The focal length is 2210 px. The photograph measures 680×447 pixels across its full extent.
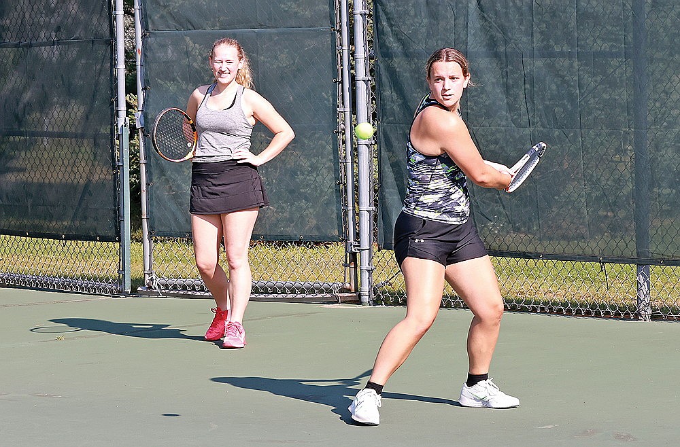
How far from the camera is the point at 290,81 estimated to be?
15734 mm

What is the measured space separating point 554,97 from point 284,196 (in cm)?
271

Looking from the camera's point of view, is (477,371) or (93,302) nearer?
(477,371)

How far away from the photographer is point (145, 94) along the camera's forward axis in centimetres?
1664

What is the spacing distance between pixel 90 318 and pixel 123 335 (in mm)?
1444

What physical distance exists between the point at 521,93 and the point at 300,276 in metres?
4.58

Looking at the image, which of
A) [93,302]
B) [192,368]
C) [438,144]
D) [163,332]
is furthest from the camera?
[93,302]

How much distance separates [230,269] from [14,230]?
18.3ft

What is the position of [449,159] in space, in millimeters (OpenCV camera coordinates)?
(435, -254, 8750)

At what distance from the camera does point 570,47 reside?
45.5ft

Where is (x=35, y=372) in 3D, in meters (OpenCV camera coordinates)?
(-1.53, 0.75, 11.11)

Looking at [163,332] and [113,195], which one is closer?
[163,332]

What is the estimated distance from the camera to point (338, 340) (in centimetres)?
1293

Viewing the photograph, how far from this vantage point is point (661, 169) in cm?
1353

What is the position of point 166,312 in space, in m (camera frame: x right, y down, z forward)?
(-1.20, 0.62, 15.32)

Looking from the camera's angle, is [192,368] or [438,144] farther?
[192,368]

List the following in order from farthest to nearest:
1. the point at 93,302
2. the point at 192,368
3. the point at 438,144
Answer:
the point at 93,302 > the point at 192,368 > the point at 438,144

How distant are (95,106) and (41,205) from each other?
42.3 inches

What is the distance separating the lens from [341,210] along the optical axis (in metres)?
15.8

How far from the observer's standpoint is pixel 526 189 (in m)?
14.3

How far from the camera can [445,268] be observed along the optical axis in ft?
29.5

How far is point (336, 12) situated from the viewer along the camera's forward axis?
51.2 ft

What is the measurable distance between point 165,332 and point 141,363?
210 cm
